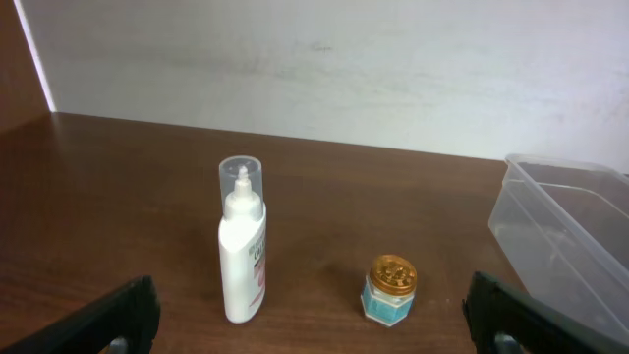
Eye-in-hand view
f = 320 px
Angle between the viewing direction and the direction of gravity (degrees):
61°
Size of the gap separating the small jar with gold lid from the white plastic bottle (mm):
84 millimetres
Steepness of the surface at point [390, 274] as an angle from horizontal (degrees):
9°
